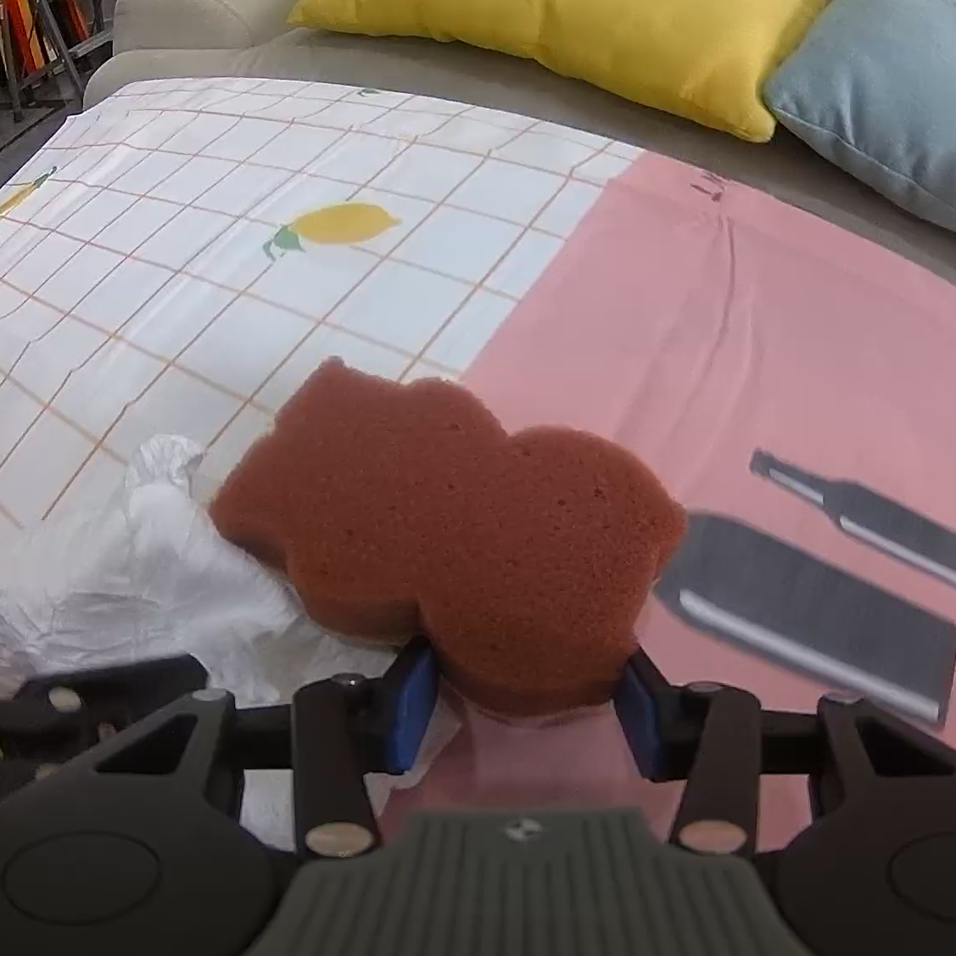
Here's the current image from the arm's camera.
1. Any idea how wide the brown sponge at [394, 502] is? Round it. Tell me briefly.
The brown sponge at [394, 502]: about 2 in.
